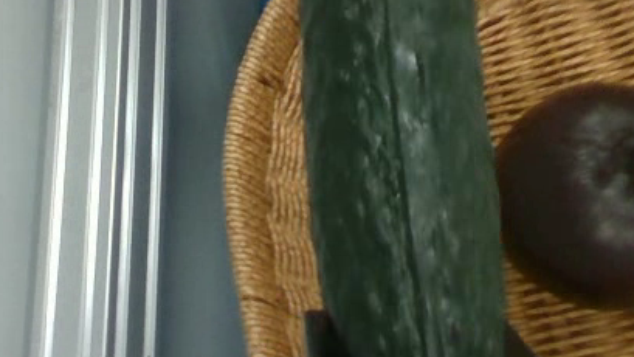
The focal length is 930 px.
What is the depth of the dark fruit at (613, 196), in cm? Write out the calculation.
Real span ≈ 7.9 cm
Edge pixels: (613, 84), (613, 308)
Span in pixels = 308 - 84 = 224 px
Distance from the camera = focal length · real span / span in pixels = 930 · 7.9 / 224 = 32.8 cm
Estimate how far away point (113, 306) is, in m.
0.587
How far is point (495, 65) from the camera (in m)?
0.416
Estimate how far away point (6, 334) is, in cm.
56.1
